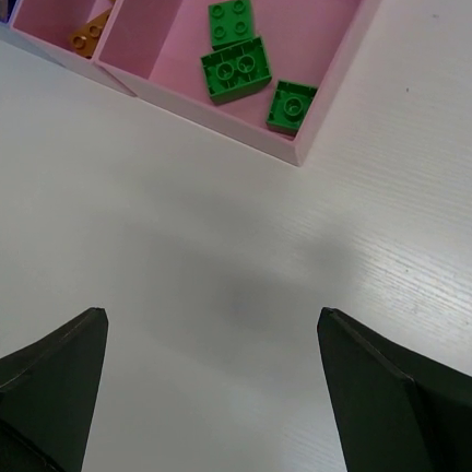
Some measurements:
- Fingertips to the narrow pink bin @ <313, 28>: how far in centimetres? Reply in plain English.
- From the end effector fingertips to the narrow pink bin @ <313, 28> it is 26.4 cm.
- Need depth of the numbered green brick @ <229, 15> from the camera. (Unit: centimetres) Reply in plain English.
- The camera is separated from the numbered green brick @ <229, 15> by 31.6 cm.
- Give the horizontal offset in the image from the fingertips to the numbered green brick @ <229, 15>. (Unit: centimetres) Reply in plain English.
- The off-center distance of the numbered green brick @ <229, 15> from the gripper centerline is 1.3 cm to the right.
